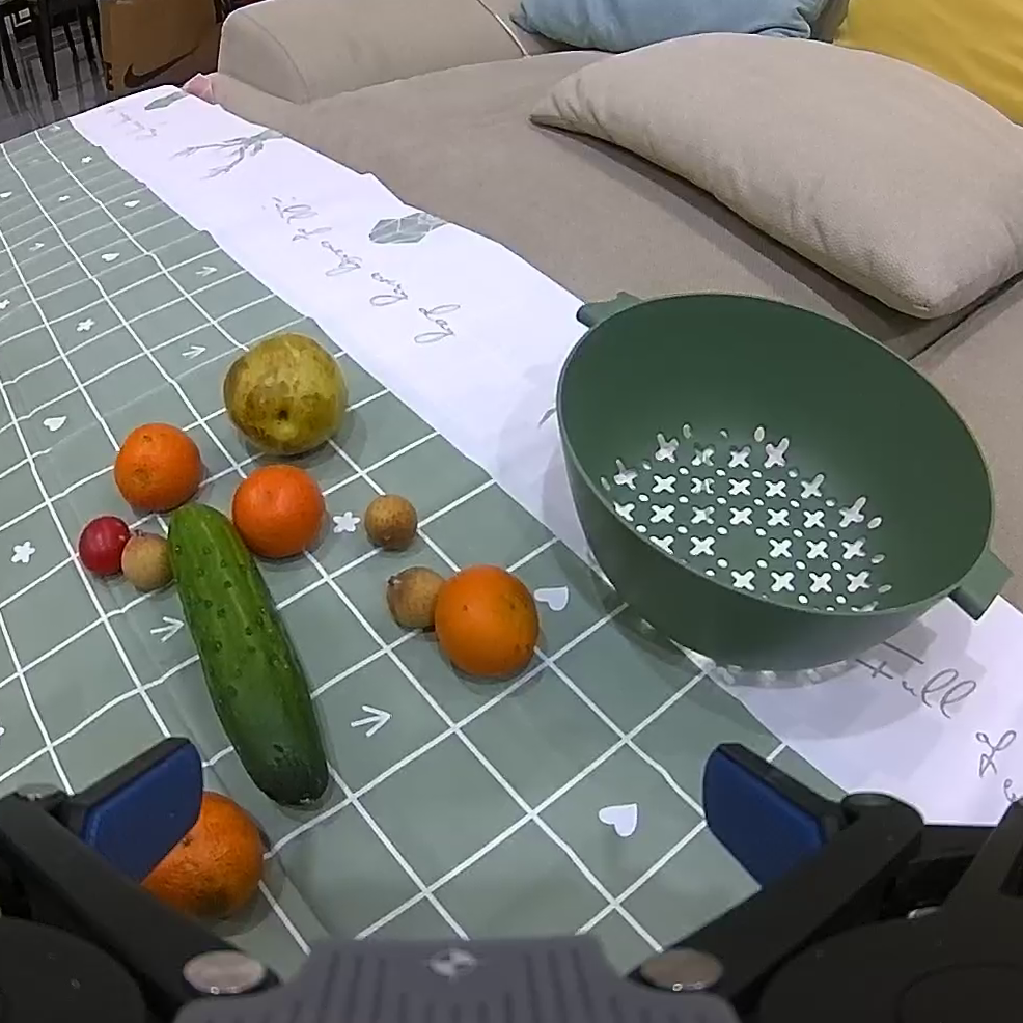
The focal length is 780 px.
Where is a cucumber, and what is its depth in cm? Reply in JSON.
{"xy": [250, 667], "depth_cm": 28.1}
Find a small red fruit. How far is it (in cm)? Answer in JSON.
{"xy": [101, 545], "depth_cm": 33.8}
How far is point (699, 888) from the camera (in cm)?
25.6
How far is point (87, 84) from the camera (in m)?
2.33
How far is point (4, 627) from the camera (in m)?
0.33
